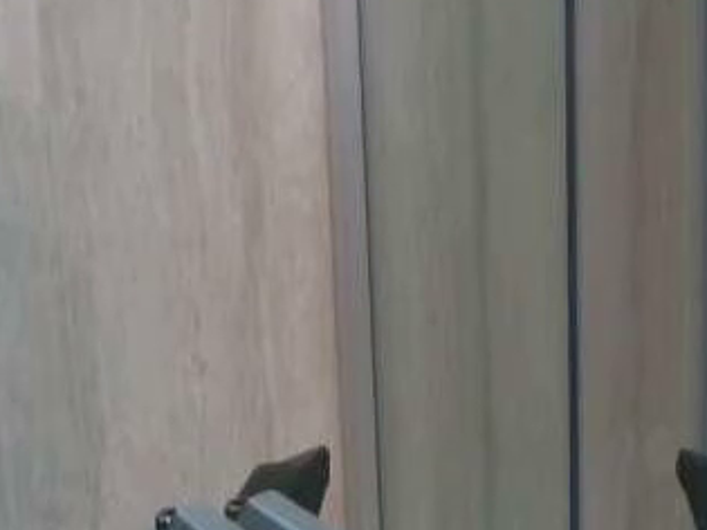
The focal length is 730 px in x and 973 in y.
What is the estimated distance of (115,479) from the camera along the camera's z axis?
756 millimetres

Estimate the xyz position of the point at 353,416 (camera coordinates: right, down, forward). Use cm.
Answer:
(0.6, 11.9, 78.9)

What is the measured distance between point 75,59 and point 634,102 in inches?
25.54

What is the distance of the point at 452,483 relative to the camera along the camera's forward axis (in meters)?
0.834

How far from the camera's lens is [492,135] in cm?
83.9

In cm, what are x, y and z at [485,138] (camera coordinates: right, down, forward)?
(15.8, -11.1, 83.8)

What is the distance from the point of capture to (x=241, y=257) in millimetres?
766

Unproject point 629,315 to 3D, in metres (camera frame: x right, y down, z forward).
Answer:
(0.376, 0.051, 0.950)

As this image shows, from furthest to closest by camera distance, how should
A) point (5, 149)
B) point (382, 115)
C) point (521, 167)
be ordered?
point (521, 167) > point (382, 115) > point (5, 149)

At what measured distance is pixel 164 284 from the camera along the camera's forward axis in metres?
0.746

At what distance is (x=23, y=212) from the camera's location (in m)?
0.701

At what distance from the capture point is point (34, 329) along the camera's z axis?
717 millimetres

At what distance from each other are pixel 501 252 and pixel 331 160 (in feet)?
0.761

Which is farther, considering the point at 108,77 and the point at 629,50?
the point at 629,50

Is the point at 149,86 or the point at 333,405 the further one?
the point at 333,405

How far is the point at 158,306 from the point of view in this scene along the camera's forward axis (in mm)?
748

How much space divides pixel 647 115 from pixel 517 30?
0.731 feet

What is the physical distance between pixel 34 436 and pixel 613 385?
0.673m

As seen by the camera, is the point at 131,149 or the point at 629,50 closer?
the point at 131,149

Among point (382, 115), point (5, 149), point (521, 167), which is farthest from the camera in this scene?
point (521, 167)

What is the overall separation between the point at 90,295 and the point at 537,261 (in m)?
0.488

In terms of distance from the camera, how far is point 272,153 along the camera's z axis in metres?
0.763

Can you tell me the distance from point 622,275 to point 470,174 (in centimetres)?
26.2
